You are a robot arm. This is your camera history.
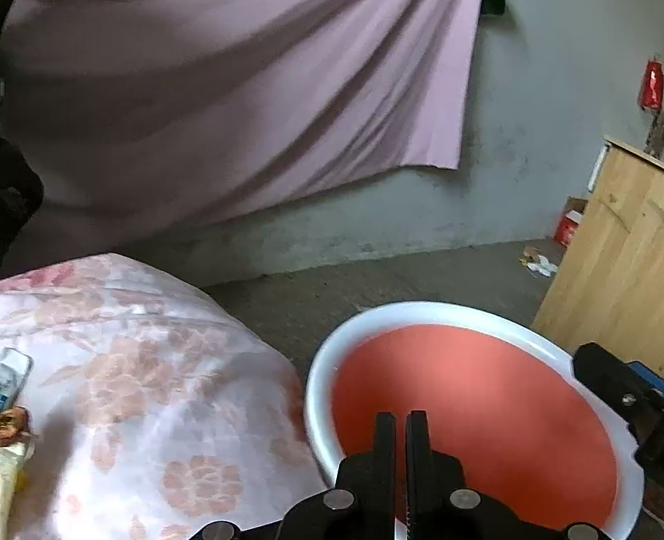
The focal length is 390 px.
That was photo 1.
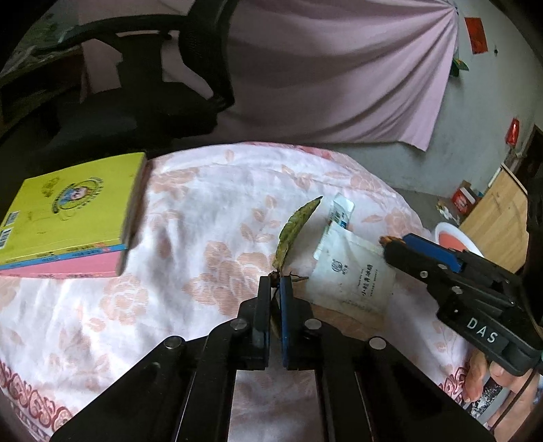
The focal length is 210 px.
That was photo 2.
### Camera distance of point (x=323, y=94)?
80.5 cm.

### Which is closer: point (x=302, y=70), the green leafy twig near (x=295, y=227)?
The green leafy twig near (x=295, y=227).

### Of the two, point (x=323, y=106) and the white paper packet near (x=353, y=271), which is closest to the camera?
It looks like the white paper packet near (x=353, y=271) is nearer.

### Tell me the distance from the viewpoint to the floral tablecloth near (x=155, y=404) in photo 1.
17.5 cm from the camera.

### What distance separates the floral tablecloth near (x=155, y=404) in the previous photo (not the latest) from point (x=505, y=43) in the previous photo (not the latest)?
Roughly 158.0 cm.

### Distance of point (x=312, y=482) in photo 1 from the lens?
Maybe 17.1 cm.

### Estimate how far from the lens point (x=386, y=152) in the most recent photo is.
About 116.3 cm.

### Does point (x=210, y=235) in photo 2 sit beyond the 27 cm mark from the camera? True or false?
False

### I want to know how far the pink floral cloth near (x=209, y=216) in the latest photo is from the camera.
It's 15.3 cm away.

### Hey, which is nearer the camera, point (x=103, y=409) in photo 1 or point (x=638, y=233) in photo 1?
Point (x=103, y=409) in photo 1 is the nearer one.

